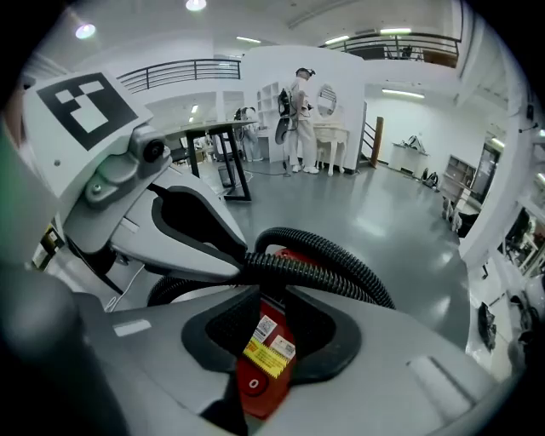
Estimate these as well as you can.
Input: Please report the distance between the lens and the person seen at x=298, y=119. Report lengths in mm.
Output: 1636 millimeters, roughly.
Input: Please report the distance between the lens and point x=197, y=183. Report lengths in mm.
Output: 119 millimeters, roughly.
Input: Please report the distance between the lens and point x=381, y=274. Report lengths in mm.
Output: 599 millimeters, roughly.
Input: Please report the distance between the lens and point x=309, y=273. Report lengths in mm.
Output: 124 millimeters, roughly.
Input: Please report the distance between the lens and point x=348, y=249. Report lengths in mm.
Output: 784 millimeters, roughly.
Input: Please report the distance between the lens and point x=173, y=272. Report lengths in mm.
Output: 79 millimeters, roughly.
